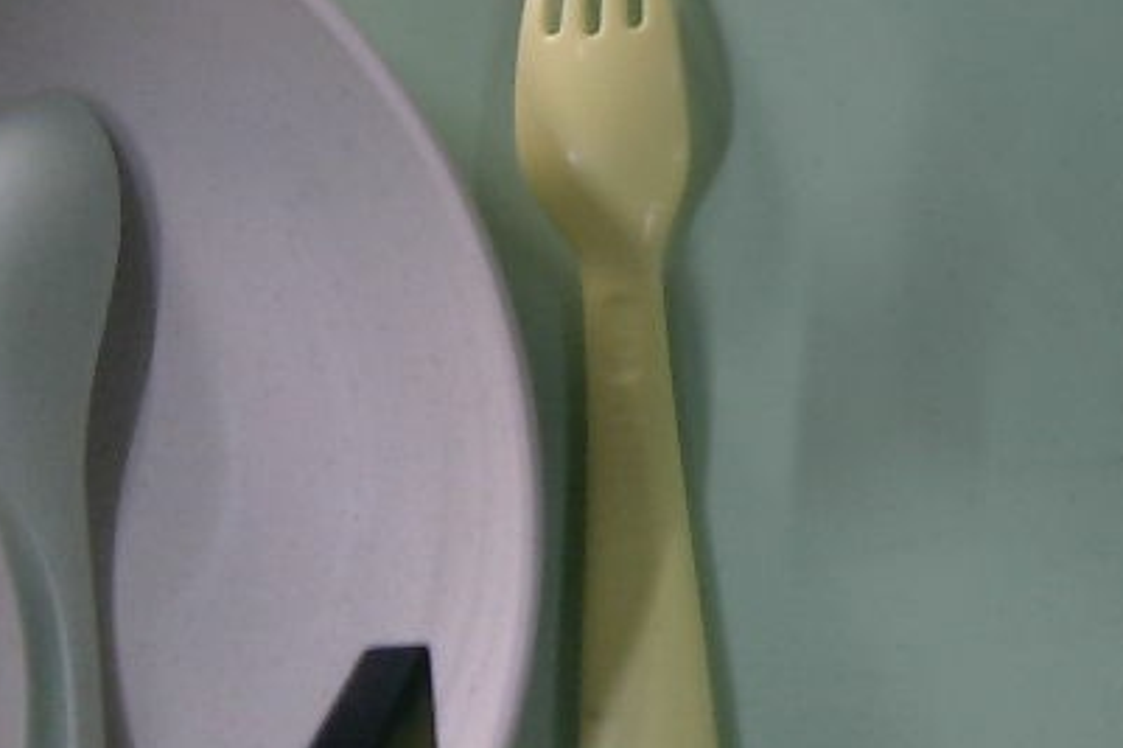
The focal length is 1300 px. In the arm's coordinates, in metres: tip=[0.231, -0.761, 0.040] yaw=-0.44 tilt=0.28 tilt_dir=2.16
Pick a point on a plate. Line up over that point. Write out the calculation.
Plate: at (315, 441)
Spot straight below the gripper: (854, 607)
Error right in the image ≈ -0.084 m
Error up in the image ≈ 0.023 m
Image right, in the arm's axes = (cos(yaw), sin(yaw)) = (cos(-0.44), sin(-0.44)) = (0.905, -0.426)
Image up, in the arm's axes = (-sin(yaw), cos(yaw)) = (0.426, 0.905)
Move = error right · image right + error up · image up = -0.084 · (0.905, -0.426) + 0.023 · (0.426, 0.905) = (-0.066, 0.057) m
Goal = tip + move = (0.231, -0.761) + (-0.066, 0.057) = (0.165, -0.704) m
Length of the move = √((-0.066)² + 0.057²) = 0.087 m
Lined up before moving (within 0.02 m)? 0.087 ≥ 0.02, so no
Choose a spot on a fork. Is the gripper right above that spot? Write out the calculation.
Fork: at (600, 77)
Spot straight below the gripper: (854, 607)
Error right in the image ≈ -0.034 m
Error up in the image ≈ 0.078 m
Image right, in the arm's axes = (cos(yaw), sin(yaw)) = (cos(-0.44), sin(-0.44)) = (0.905, -0.426)
Image up, in the arm's axes = (-sin(yaw), cos(yaw)) = (0.426, 0.905)
Move = error right · image right + error up · image up = -0.034 · (0.905, -0.426) + 0.078 · (0.426, 0.905) = (0.002, 0.085) m
Goal = tip + move = (0.231, -0.761) + (0.002, 0.085) = (0.233, -0.676) m
Length of the move = √(0.002² + 0.085²) = 0.085 m
Lined up (within 0.02 m)? 0.085 ≥ 0.02, so no
